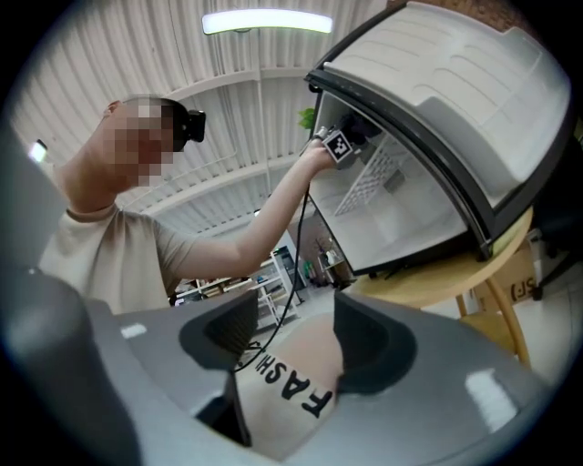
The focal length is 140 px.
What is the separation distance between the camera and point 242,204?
10.758 feet

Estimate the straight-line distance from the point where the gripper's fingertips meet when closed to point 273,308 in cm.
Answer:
308.0

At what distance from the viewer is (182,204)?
2345 mm

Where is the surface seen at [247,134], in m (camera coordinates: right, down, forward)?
(-0.706, -1.436, 1.826)

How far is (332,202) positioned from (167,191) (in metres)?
2.863

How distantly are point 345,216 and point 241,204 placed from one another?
3.154 meters

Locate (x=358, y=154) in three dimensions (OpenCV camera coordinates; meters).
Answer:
(0.151, -0.169, 0.279)

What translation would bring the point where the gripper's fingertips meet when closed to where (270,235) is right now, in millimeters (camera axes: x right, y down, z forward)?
(-40, -37, 170)

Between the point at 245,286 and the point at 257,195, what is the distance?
217.7 cm

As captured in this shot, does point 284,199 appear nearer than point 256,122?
Yes

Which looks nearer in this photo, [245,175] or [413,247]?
[413,247]

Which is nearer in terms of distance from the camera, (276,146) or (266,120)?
(266,120)

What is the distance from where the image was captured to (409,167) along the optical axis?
12.67 inches

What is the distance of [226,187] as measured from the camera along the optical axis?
8.384 ft

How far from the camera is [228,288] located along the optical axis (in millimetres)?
2819

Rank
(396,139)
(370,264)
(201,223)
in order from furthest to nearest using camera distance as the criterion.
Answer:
(201,223) > (370,264) > (396,139)

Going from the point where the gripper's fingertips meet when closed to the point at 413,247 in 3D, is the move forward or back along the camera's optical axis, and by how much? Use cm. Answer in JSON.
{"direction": "forward", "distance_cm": 12.7}

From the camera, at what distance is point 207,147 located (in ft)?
5.592

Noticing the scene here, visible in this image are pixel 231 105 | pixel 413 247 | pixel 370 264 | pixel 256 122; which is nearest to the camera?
pixel 413 247

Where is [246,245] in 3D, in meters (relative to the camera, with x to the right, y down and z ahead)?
(-0.098, 0.038, 0.277)

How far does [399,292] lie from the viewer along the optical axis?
0.683 ft

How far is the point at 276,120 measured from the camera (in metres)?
1.813

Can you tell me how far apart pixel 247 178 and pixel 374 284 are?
280.7 cm

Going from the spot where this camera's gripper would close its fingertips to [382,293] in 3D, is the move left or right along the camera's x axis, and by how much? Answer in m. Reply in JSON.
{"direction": "right", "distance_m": 0.202}

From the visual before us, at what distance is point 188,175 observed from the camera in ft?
6.289

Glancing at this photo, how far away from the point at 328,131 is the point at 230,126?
6.662 feet

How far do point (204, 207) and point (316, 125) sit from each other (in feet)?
10.270
